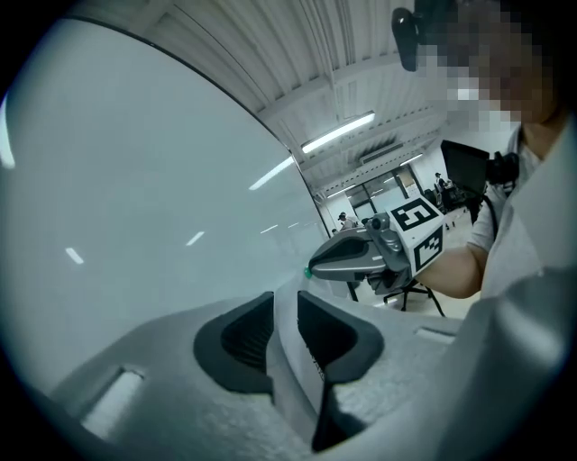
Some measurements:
How far away does point column 255, row 127 sit from the point where this was shot? A rough figure will do. Use a full sentence.
Answer: The range from the camera to point column 255, row 127 is 0.29 meters.
Taking point column 234, row 166 as the closer one, how much farther is point column 289, row 144? A rough figure will do. Use a full sentence.
Answer: With point column 234, row 166 set to zero depth, point column 289, row 144 sits at 1.99 meters.
Camera distance of point column 168, row 227? A rough figure will do. Use a full sentence.
Answer: The camera sees point column 168, row 227 at a depth of 0.07 meters.
Range to point column 184, row 130? A rough figure will do. Use a full sentence.
Answer: Seen from the camera, point column 184, row 130 lies at a depth of 0.10 meters.
